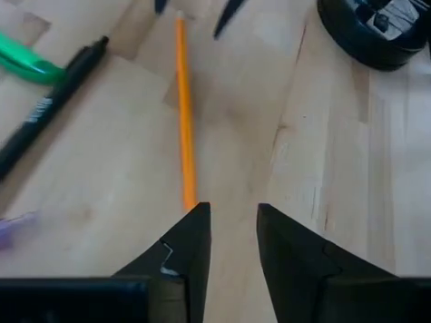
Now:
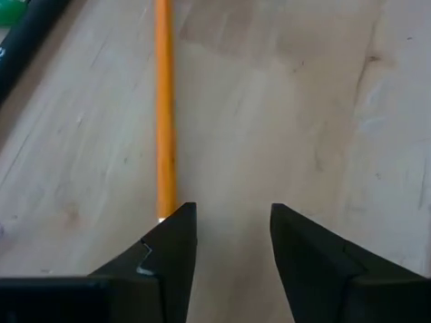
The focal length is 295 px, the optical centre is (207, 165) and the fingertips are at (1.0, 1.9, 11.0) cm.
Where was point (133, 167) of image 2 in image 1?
[132, 181]
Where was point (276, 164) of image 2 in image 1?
[224, 188]
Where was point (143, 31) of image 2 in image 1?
[139, 97]
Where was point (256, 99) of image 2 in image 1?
[211, 145]
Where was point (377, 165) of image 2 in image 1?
[285, 192]
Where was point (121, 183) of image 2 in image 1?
[123, 191]
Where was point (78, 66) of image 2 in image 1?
[95, 114]
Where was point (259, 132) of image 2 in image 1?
[213, 167]
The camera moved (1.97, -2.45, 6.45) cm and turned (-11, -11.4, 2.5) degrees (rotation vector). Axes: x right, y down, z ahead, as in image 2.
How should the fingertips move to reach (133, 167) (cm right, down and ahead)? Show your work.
Same point in image 1: (132, 181)
Lens distortion: small
Without the rotation = (132, 181) rotated by (11, 11.4, -2.5) degrees = (192, 126)
Parallax in x = 192 - 133 = 59 px
Pixels from centre = 192 - 207 = -15 px
Depth = (focal length * move right - pixels from centre * move ahead) / parallax = (295 * 1.97 - (-15) * 6.45) / 59 = (581.15 - (-96.75)) / 59 = 677.9 / 59 = 11.5 cm
Right of the camera = (x - centre x) * depth / focal length = (133 - 207) * 11.5 / 295 = -2.9 cm
Down from the camera = (y - centre y) * depth / focal length = (167 - 165) * 11.5 / 295 = 0.1 cm
Offset = (right, down, depth) - fingertips = (-2.9, 0.1, 11.5) - (1.0, 1.9, 11.0) = (-3.9, -1.8, 0.5) cm
Is that point where the fingertips would close? maybe
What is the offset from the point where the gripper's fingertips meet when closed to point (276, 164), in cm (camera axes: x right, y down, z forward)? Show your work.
Same point in image 1: (224, 188)
Lens distortion: small
Without the rotation = (224, 188) rotated by (11, 11.4, -2.5) degrees = (285, 129)
Parallax in y = 129 - 164 = -35 px
Pixels from centre = 129 - 165 = -36 px
Depth = (focal length * move down - pixels from centre * move ahead) / parallax = (295 * (-2.45) - (-36) * 6.45) / (-35) = (-722.75 - (-232.2)) / (-35) = -490.55 / (-35) = 14.0 cm
Right of the camera = (x - centre x) * depth / focal length = (276 - 207) * 14.0 / 295 = 3.3 cm
Down from the camera = (y - centre y) * depth / focal length = (164 - 165) * 14.0 / 295 = 0.0 cm
Offset = (right, down, depth) - fingertips = (3.3, 0.0, 14.0) - (1.0, 1.9, 11.0) = (2.3, -1.9, 3.0) cm
Is that point where the fingertips would close? no
